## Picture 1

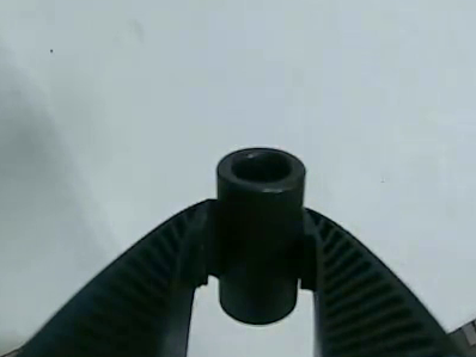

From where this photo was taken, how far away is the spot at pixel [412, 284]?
25.4 cm
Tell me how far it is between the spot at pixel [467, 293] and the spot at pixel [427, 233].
3.7 cm
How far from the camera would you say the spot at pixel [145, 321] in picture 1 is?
9.5 cm
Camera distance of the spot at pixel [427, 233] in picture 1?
24.8 cm
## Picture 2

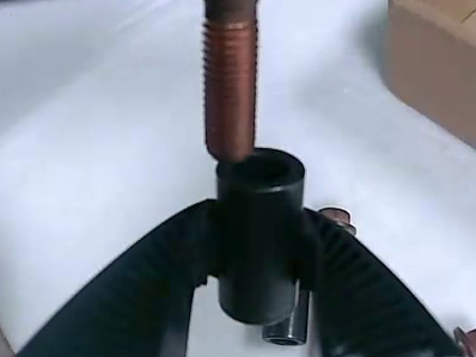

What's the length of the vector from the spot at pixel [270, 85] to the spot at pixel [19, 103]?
14.3 cm
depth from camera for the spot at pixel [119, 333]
9.3 cm
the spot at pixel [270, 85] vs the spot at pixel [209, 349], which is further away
The spot at pixel [270, 85]
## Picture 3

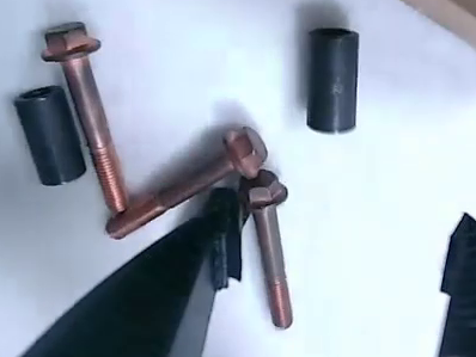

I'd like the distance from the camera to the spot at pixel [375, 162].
20.4 cm
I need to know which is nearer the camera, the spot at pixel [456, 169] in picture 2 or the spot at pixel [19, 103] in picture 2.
The spot at pixel [456, 169] in picture 2
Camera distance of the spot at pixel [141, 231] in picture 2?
25.8 cm
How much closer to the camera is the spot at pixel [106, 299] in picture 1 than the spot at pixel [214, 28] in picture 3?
8.7 cm
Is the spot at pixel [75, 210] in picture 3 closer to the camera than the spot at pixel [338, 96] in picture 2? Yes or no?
Yes
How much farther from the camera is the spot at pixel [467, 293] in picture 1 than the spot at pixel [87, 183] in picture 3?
3.7 cm
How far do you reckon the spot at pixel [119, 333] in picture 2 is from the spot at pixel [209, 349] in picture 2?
14.0 cm
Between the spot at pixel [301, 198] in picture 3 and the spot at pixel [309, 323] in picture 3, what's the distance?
6.2 cm
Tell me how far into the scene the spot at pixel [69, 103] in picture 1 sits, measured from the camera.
22.7 cm
